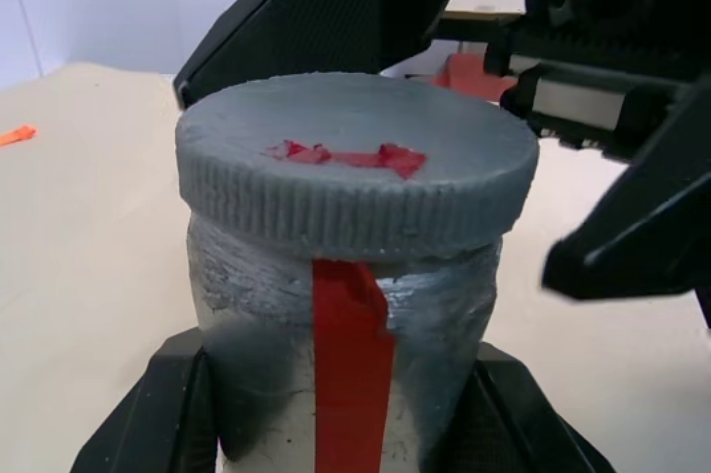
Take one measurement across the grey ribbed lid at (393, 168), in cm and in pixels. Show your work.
Physical size ≈ 4.2 cm
Edge pixels: (178, 157), (533, 176)
Size in the image = √((533 - 178)² + (176 - 157)²) = 356 px
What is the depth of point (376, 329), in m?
0.061
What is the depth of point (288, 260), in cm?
5.9
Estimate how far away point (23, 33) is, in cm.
69.7
